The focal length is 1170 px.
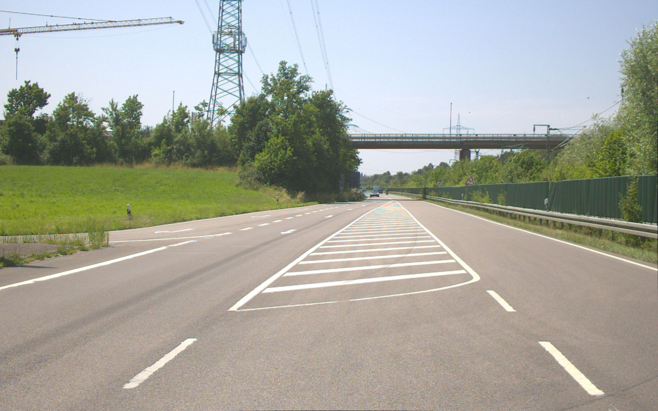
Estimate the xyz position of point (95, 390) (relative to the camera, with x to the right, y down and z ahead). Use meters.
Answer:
(-1.79, 1.45, 9.08)

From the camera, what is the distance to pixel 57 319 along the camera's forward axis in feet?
44.9

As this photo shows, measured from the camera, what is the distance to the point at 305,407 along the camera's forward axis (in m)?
8.38

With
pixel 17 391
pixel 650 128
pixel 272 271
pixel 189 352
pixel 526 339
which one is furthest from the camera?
pixel 650 128

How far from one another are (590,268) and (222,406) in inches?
617

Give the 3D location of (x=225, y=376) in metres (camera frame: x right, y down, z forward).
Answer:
(-0.83, 1.44, 9.67)

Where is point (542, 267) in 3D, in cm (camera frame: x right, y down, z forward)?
(422, 129, 2295)

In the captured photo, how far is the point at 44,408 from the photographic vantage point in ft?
27.2

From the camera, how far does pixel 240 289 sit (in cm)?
1788

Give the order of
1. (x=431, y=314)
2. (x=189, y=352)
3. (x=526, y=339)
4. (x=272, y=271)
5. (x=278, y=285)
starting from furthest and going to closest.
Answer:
(x=272, y=271), (x=278, y=285), (x=431, y=314), (x=526, y=339), (x=189, y=352)

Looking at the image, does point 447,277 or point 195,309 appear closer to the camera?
point 195,309

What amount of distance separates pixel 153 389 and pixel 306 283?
10021mm

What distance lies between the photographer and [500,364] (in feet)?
34.0

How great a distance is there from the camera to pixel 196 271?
21.6 meters

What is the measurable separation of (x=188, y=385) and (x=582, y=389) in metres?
3.12

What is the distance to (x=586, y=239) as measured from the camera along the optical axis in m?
35.0

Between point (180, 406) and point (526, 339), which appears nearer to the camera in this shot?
point (180, 406)

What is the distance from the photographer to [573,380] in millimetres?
9573

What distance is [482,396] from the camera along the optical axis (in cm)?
875

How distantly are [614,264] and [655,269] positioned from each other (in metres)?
1.37

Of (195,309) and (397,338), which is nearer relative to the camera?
(397,338)

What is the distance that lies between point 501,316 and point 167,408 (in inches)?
267

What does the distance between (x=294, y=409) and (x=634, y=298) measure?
9567mm
